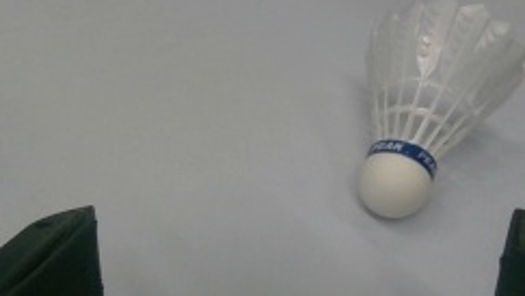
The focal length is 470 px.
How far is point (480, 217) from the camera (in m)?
0.182
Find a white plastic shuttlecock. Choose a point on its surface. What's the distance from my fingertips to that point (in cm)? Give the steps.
Where the fingertips would meet: pixel (287, 232), depth ≈ 11.2 cm
White plastic shuttlecock: pixel (446, 52), depth ≈ 17.2 cm
Ahead = object depth − fingertip depth = 17.2 − 11.2 = 6.0 cm
Right of the fingertips ≈ 6.3 cm
Down from the fingertips ≈ -6.2 cm
Distance = √(ahead² + right² + down²) = √(6.0² + 6.3² + (-6.2)²) = 10.7 cm
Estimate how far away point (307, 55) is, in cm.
25.2
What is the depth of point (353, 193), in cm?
18.6
